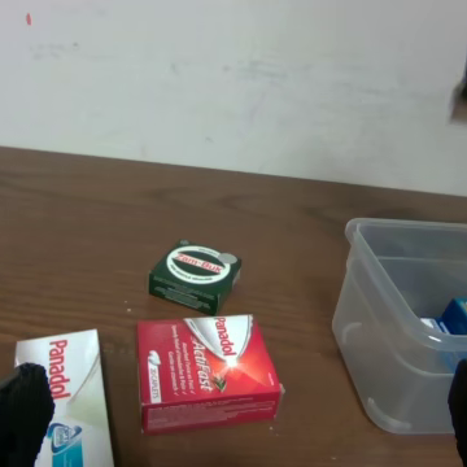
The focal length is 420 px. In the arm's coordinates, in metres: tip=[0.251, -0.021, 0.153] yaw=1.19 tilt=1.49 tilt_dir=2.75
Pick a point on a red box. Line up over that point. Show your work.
Red box: pixel (209, 384)
Spot straight below the gripper: below the image
Gap right in the image ≈ 0.004 m
Gap up in the image ≈ 0.111 m
Image right, in the arm's axes = (cos(yaw), sin(yaw)) = (cos(1.19), sin(1.19)) = (0.372, 0.928)
Image up, in the arm's axes = (-sin(yaw), cos(yaw)) = (-0.928, 0.372)
Move = gap right × image right + gap up × image up = 0.004 × (0.372, 0.928) + 0.111 × (-0.928, 0.372) = (-0.102, 0.045) m
Target = tip + move = (0.251, -0.021) + (-0.102, 0.045) = (0.149, 0.024) m
Length of the move = √((-0.102)² + 0.045²) = 0.111 m
Lined up to begin with (within 0.02 m)? 0.111 ≥ 0.02, so no
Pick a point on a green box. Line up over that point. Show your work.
Green box: pixel (195, 274)
Spot straight below the gripper: below the image
Gap right in the image ≈ -0.015 m
Gap up in the image ≈ 0.227 m
Image right, in the arm's axes = (cos(yaw), sin(yaw)) = (cos(1.19), sin(1.19)) = (0.372, 0.928)
Image up, in the arm's axes = (-sin(yaw), cos(yaw)) = (-0.928, 0.372)
Move = gap right × image right + gap up × image up = -0.015 × (0.372, 0.928) + 0.227 × (-0.928, 0.372) = (-0.216, 0.071) m
Target = tip + move = (0.251, -0.021) + (-0.216, 0.071) = (0.035, 0.050) m
Length of the move = √((-0.216)² + 0.071²) = 0.227 m
Lined up to begin with (within 0.02 m)? 0.227 ≥ 0.02, so no
